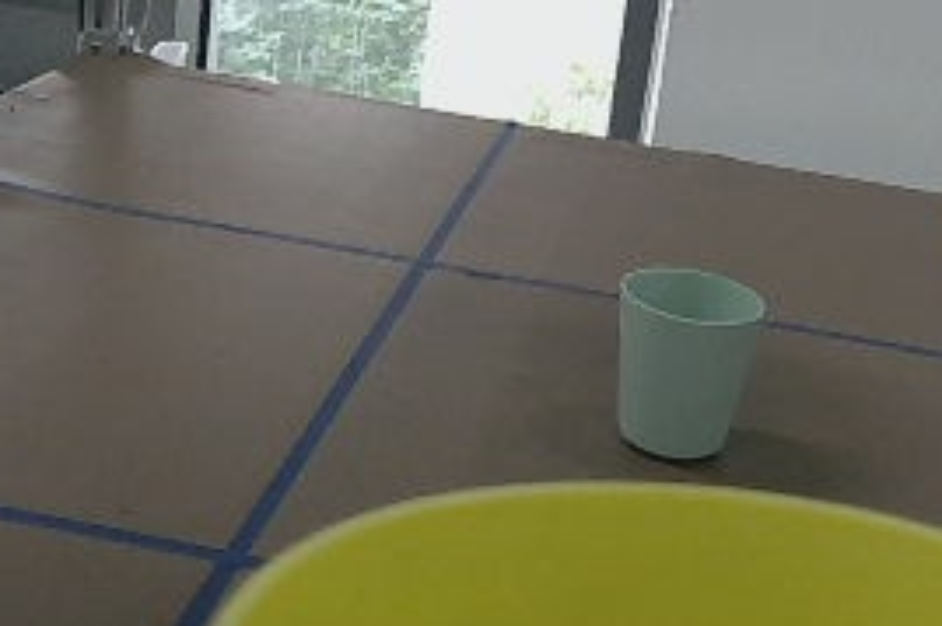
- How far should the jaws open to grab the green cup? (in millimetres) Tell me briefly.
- Somewhere near 65 mm.
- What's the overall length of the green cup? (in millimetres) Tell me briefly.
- I make the green cup about 103 mm.
